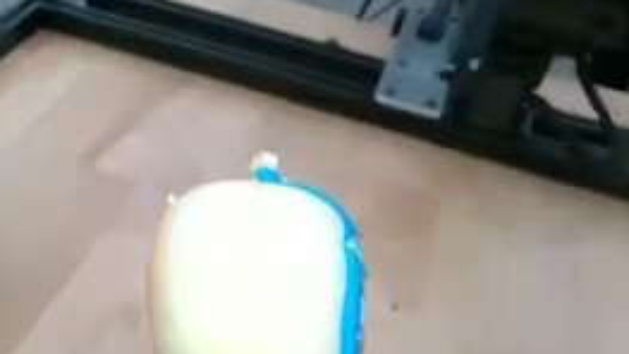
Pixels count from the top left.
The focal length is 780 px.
Prompt: In terms of distance from the camera, does the spot at (x=175, y=247) exceed the spot at (x=41, y=254)? (Y/N)
Response: N.

Prompt: Give me the difference in range between the spot at (x=3, y=63) and the spot at (x=84, y=304), the first being farther. [inches]
Response: 7.0

Prompt: what depth is the spot at (x=5, y=345) at
[inches]
Response: 14.4

Prompt: Which is nearest the camera out of the spot at (x=10, y=223) and the spot at (x=10, y=58)?
Response: spot at (x=10, y=223)

